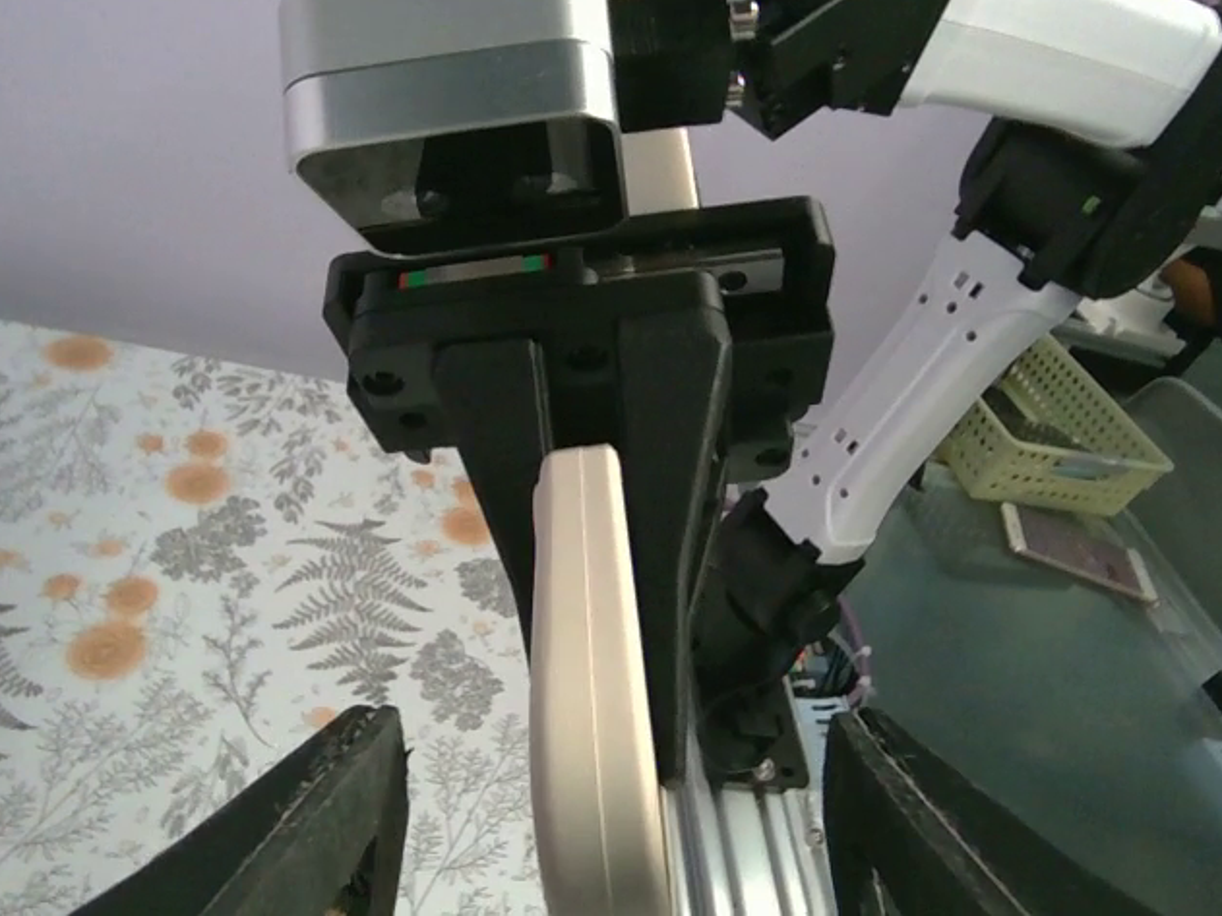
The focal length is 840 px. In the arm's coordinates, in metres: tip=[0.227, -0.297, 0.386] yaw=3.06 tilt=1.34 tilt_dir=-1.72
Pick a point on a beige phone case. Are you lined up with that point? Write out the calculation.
Beige phone case: pixel (595, 791)
Where the gripper would land if lowered vertically: (618, 752)
Error right in the picture ≈ -0.004 m
Error up in the picture ≈ -0.009 m
Picture right, in the arm's axes = (cos(yaw), sin(yaw)) = (cos(3.06), sin(3.06)) = (-0.997, 0.082)
Picture up, in the arm's axes = (-sin(yaw), cos(yaw)) = (-0.082, -0.997)
Move = error right × picture right + error up × picture up = -0.004 × (-0.997, 0.082) + (-0.009) × (-0.082, -0.997) = (0.005, 0.009) m
New position = tip + move = (0.227, -0.297) + (0.005, 0.009) = (0.232, -0.288) m
Distance to move = √(0.005² + 0.009²) = 0.010 m
Lined up (within 0.02 m)? 0.010 < 0.02, so yes
